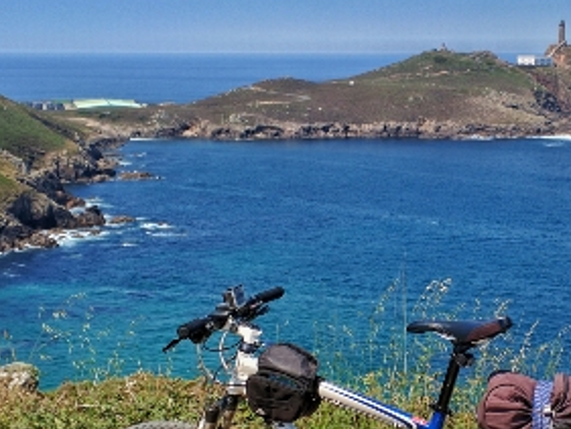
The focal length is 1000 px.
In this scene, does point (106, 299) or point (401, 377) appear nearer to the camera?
point (401, 377)

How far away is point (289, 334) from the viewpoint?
37429 millimetres

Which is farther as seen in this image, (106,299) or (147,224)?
(147,224)

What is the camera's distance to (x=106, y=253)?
63565 millimetres

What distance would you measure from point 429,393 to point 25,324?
138ft

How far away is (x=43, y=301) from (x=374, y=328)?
4586 cm

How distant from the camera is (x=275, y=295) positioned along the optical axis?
448 cm

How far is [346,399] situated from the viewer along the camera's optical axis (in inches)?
168

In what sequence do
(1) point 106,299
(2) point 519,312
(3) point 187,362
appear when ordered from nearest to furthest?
(3) point 187,362 < (2) point 519,312 < (1) point 106,299

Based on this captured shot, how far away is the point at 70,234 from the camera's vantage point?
71581mm

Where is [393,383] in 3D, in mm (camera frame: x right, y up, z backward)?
(880, -1382, -8069)

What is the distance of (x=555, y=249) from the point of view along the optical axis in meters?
57.8

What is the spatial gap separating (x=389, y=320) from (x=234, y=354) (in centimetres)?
2963

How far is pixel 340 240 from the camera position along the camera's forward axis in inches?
2490

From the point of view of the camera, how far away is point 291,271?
5389cm

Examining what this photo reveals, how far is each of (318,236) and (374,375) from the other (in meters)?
57.3

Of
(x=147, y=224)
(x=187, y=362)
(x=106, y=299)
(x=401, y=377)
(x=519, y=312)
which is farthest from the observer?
(x=147, y=224)

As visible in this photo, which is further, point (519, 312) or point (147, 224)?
point (147, 224)

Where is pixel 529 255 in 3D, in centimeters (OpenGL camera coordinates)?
(1399, -232, -5608)

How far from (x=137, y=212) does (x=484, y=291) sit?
4030cm

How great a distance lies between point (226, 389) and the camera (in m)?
4.53

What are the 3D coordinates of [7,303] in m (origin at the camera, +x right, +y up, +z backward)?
(-14.11, -4.64, -52.97)

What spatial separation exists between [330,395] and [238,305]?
0.58 metres
